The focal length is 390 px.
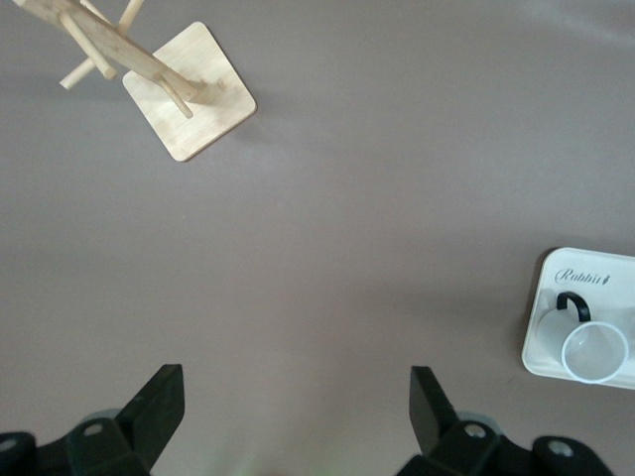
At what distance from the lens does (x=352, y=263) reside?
0.64 meters

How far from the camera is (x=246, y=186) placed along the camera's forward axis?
634mm

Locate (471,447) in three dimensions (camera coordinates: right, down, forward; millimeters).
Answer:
(39, 53, 98)

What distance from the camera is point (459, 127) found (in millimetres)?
608

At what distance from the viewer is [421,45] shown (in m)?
0.59

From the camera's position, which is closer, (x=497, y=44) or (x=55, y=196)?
(x=497, y=44)

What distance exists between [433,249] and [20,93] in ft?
2.38

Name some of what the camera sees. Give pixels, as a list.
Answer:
- rack [190,94]

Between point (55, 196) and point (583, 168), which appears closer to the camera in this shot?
point (583, 168)

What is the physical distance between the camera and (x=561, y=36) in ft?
1.91

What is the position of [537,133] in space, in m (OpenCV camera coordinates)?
(0.343, -0.172, 0.604)

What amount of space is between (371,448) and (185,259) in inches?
18.62

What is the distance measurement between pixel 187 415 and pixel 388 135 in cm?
60.4

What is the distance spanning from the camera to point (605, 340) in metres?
0.58

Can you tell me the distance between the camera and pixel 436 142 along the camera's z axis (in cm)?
61.3

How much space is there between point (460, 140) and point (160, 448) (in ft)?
1.98

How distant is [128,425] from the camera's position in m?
0.11
